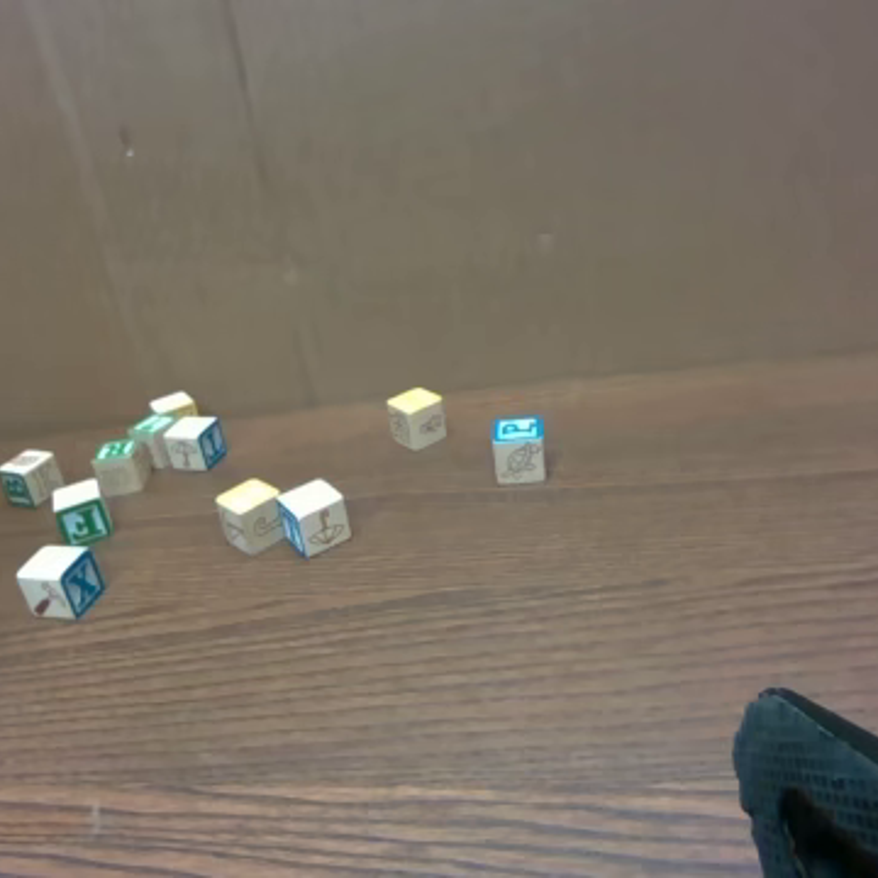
(1) Still short of the whitish cube near column 315, row 525 after the jaws advance 10 cm straight ahead?
A) Yes
B) No
Solution: A
(2) distance gripper fingertips→the small letter cube near column 518, row 430?
A) 13.9 cm
B) 23.6 cm
C) 40.1 cm
D) 68.3 cm
Solution: C
(3) For alignment with the whitish cube near column 315, row 525, is a left correction of the hand required?
A) Yes
B) No
Solution: A
